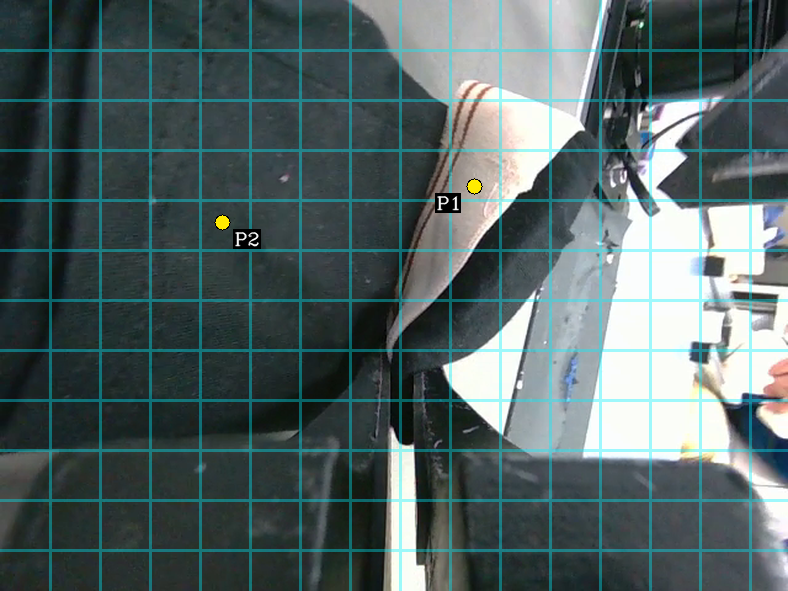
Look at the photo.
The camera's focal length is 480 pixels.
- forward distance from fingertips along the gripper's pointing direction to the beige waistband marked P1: 2.7 centimetres
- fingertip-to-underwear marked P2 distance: 7.2 centimetres
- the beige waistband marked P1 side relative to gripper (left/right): right
